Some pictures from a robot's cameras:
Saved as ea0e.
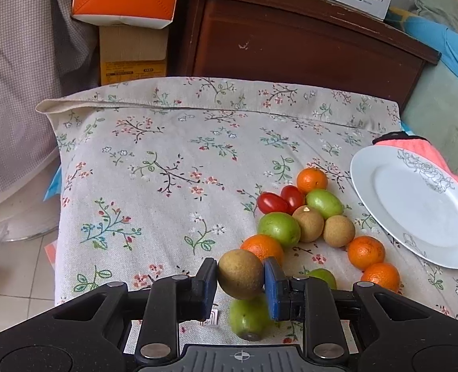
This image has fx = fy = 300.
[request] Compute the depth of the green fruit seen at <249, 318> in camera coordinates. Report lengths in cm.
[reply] About 15.8 cm
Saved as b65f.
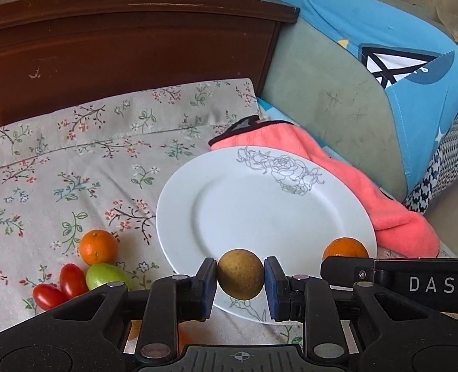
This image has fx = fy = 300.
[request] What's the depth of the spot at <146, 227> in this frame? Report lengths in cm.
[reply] About 24.8 cm
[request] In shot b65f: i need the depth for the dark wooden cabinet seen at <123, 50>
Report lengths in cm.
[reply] About 33.3 cm
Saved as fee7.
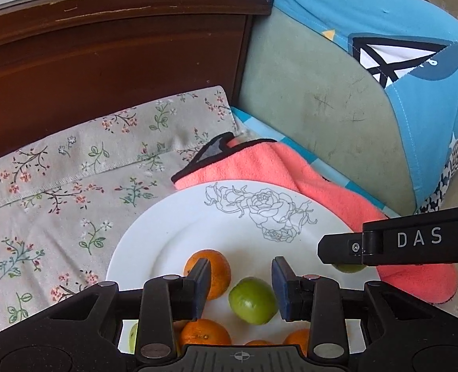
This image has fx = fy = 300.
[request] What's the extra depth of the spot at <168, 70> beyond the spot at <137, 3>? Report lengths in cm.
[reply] About 9.7 cm
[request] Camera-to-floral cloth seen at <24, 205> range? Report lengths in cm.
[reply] About 24.4 cm
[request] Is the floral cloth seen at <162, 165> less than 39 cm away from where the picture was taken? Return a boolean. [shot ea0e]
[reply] True
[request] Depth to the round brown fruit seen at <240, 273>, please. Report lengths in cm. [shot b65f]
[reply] About 13.6 cm
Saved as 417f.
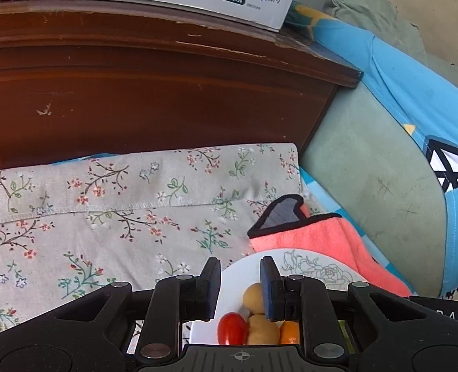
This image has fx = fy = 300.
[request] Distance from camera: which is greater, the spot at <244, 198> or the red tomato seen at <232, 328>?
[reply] The spot at <244, 198>
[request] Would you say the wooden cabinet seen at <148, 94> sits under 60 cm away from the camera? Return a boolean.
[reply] True
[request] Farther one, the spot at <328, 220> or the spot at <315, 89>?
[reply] The spot at <315, 89>
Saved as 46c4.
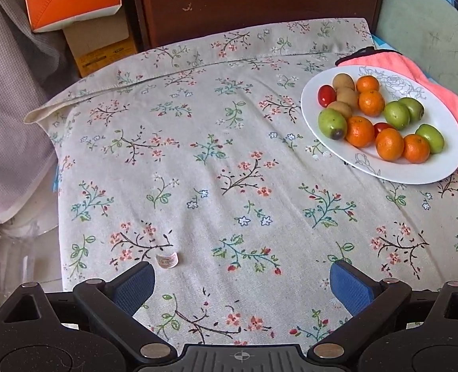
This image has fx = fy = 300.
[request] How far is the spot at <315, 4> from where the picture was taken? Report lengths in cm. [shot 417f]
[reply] About 59.3 cm
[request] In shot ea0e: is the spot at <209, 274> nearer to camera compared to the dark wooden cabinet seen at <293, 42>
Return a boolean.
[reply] True
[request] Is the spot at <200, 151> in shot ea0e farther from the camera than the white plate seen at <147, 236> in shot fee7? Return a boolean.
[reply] True
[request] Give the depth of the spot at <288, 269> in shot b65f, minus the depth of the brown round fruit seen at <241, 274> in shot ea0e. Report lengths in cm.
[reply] 9.9 cm
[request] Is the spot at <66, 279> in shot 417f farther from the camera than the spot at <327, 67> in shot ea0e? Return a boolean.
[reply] False
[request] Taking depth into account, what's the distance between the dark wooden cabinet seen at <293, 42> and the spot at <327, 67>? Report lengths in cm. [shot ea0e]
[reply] About 7.8 cm
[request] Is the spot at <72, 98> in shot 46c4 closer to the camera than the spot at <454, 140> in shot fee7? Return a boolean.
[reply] False
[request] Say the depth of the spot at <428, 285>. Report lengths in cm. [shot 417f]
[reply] About 31.6 cm
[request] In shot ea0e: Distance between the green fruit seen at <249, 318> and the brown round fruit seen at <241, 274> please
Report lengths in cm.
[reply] About 4.1 cm
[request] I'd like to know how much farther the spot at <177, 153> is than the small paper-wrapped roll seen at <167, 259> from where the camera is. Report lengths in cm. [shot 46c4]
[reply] About 7.2 cm
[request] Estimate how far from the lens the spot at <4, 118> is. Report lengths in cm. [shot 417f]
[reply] About 21.4 cm
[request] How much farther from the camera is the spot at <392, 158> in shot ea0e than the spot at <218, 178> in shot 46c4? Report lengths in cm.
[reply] 7.9 cm
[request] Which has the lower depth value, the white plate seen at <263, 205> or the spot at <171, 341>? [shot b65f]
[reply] The spot at <171, 341>
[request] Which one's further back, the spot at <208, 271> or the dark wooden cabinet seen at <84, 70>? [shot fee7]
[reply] The dark wooden cabinet seen at <84, 70>
